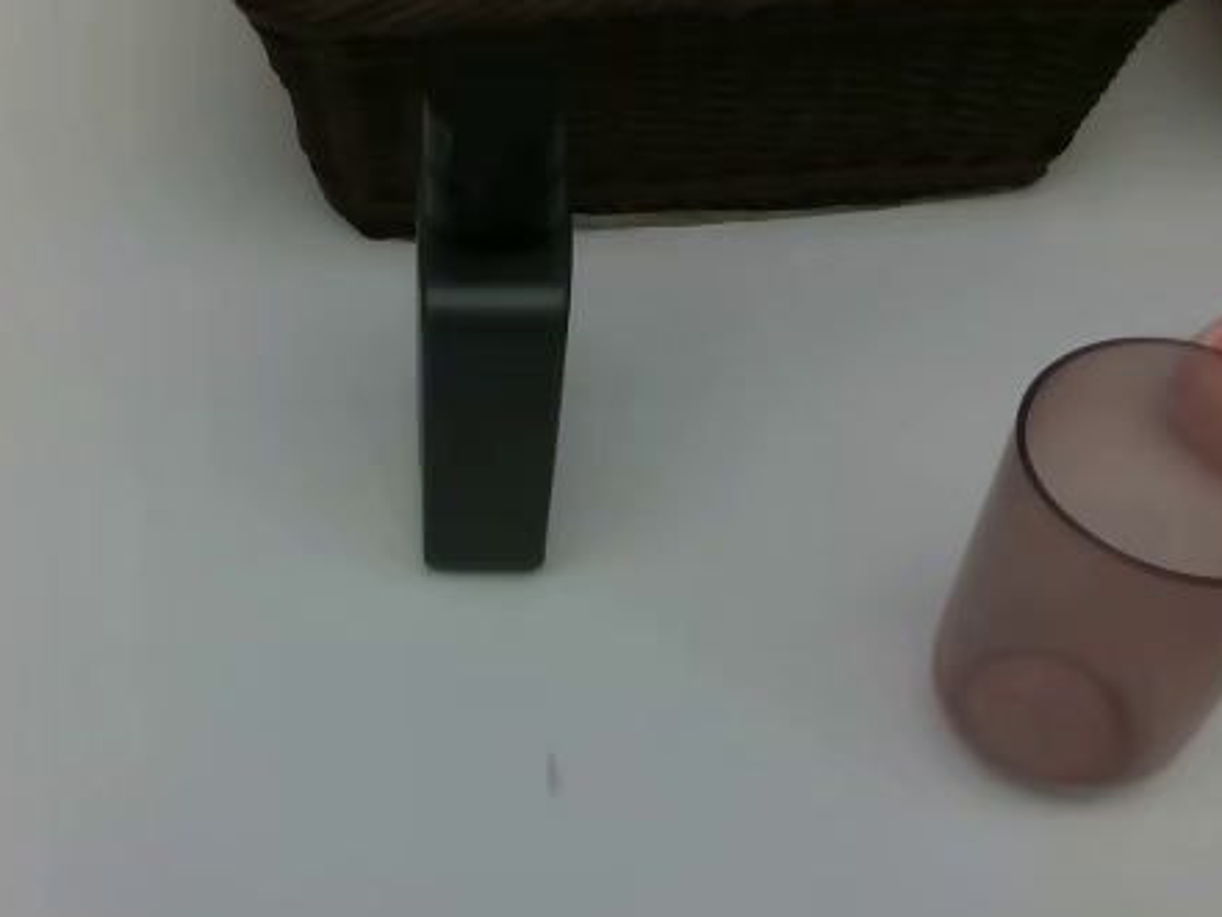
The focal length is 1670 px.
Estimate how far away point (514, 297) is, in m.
0.364
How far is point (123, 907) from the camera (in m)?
0.389
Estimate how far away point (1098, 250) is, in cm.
53.0
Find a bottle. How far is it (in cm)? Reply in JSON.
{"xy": [494, 380], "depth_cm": 38.1}
